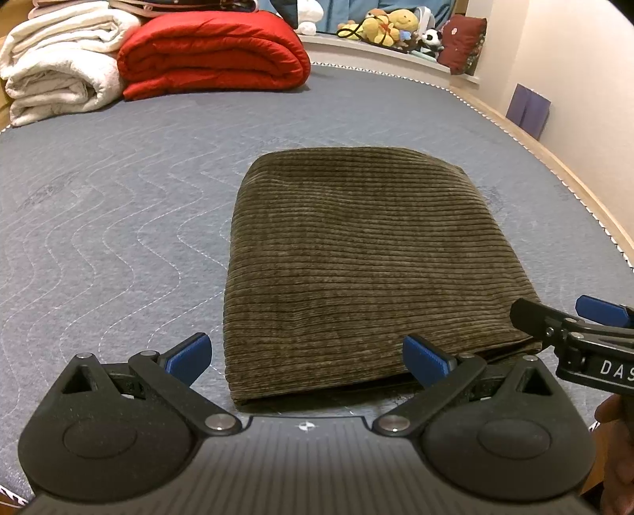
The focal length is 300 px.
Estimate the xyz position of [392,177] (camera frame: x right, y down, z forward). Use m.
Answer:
(0.089, -0.100, 0.317)

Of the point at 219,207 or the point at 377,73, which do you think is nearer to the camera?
the point at 219,207

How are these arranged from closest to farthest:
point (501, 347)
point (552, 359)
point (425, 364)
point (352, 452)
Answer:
point (352, 452) → point (425, 364) → point (501, 347) → point (552, 359)

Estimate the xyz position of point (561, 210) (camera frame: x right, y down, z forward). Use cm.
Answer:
(64.9, -14.5, 55.9)

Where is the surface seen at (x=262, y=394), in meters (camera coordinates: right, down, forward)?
(-0.036, 0.090, 0.191)

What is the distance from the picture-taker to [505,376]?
7.6 cm

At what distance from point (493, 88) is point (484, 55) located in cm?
21.6

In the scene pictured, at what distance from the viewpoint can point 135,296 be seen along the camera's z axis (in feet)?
0.872

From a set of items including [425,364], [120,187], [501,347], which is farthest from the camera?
[120,187]

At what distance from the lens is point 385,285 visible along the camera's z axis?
0.788 ft

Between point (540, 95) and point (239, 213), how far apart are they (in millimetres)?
1538

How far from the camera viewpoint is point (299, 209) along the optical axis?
0.277 metres

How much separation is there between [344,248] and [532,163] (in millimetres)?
937

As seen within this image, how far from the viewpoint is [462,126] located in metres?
0.831

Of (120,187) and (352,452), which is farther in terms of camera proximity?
(120,187)

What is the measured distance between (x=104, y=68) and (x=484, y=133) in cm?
128.1

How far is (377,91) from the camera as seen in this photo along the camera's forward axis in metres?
0.947

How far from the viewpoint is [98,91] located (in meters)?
0.598

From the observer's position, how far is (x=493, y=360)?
0.696 feet

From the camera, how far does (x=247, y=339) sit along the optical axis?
0.677 ft

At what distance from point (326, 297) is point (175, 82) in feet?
2.838

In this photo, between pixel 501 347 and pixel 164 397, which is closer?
pixel 164 397

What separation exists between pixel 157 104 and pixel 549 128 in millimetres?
1685
